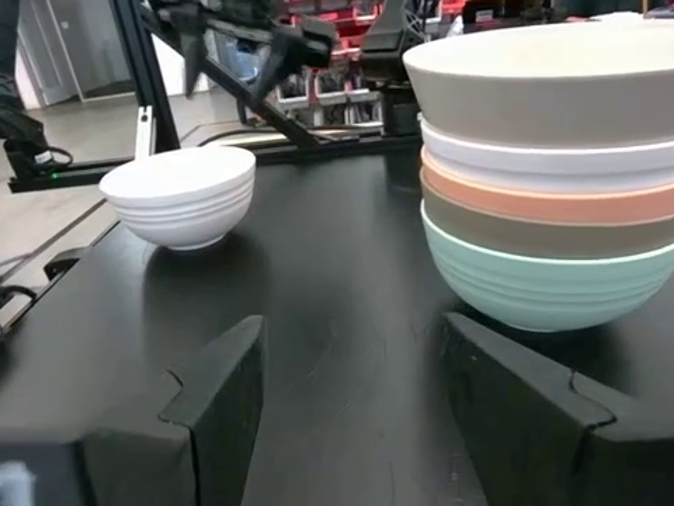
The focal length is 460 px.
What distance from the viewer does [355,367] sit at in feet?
0.94

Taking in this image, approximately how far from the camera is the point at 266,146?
0.69 meters

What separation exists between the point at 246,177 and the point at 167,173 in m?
0.11

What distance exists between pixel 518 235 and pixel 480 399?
0.506 ft

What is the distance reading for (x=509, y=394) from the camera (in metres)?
0.08

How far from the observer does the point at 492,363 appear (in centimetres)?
8.2

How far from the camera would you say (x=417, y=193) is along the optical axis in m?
0.51

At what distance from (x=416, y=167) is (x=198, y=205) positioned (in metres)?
0.30

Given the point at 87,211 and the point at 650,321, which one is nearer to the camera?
the point at 650,321

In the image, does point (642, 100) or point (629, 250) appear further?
point (629, 250)

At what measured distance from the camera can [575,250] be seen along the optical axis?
0.720 ft

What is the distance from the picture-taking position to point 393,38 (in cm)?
59.2

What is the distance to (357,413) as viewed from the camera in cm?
25.3

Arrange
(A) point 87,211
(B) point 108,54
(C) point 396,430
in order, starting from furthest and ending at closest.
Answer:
(B) point 108,54, (A) point 87,211, (C) point 396,430

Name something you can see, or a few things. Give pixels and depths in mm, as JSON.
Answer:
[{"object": "white bowl", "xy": [180, 196], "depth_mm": 377}]

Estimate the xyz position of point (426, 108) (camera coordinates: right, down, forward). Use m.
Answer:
(0.046, -0.075, 0.241)

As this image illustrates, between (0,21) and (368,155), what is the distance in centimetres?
53.5

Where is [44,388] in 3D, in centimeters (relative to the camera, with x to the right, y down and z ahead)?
(-19.6, 9.1, 29.0)
